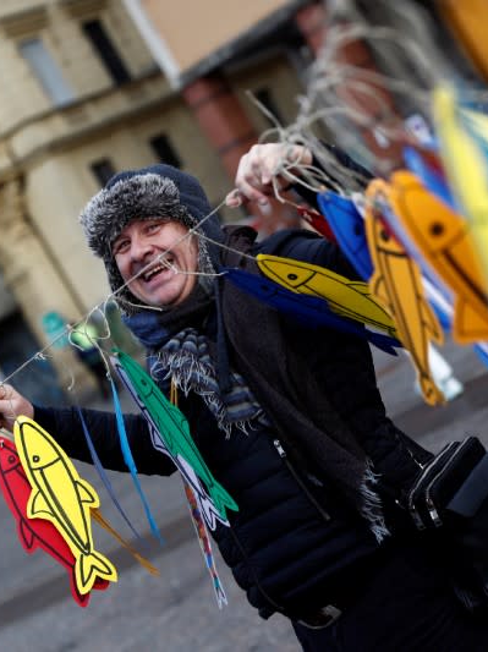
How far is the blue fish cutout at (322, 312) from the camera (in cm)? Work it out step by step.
Edge pixels: (223, 275), (400, 346)
Actual span: about 39.2 cm
Apparent span = sqrt((400 - 223)^2 + (346 - 275)^2) = 191 px
Focal length: about 1260 px
Distance from the camera = focal length * actual span / apparent span = 1260 * 39.2 / 191 = 258.6 cm
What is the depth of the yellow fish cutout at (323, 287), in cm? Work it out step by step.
Edge pixels: (255, 259), (392, 319)
Actual span: about 30.3 cm
Apparent span = sqrt((392 - 255)^2 + (319 - 259)^2) = 150 px
Distance from the camera = focal length * actual span / apparent span = 1260 * 30.3 / 150 = 254.5 cm
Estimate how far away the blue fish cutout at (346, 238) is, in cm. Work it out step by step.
Edge pixels: (324, 191), (371, 277)
Actual span: about 17.4 cm
Apparent span = sqrt((371 - 324)^2 + (277 - 191)^2) = 98 px
Distance from the camera = focal length * actual span / apparent span = 1260 * 17.4 / 98 = 223.7 cm
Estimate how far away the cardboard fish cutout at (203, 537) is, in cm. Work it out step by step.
Edge pixels: (188, 484), (224, 607)
Actual span: about 31.2 cm
Apparent span = sqrt((224 - 188)^2 + (607 - 484)^2) = 128 px
Distance from the camera = focal length * actual span / apparent span = 1260 * 31.2 / 128 = 307.1 cm
